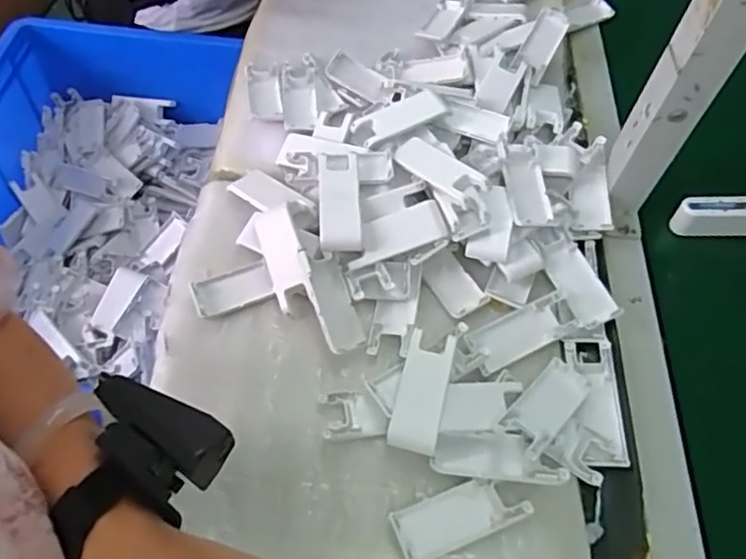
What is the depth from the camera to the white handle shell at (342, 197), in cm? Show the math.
Edges: (339, 153), (341, 252)
Physical size across the view ≈ 9.5 cm
Size in the image = √((341 − 339)² + (252 − 153)²) = 99 px
Focal length ≈ 630 px
Distance from the camera = focal length × physical size ÷ size in the image = 630 × 9.5 ÷ 99 = 60.5 cm
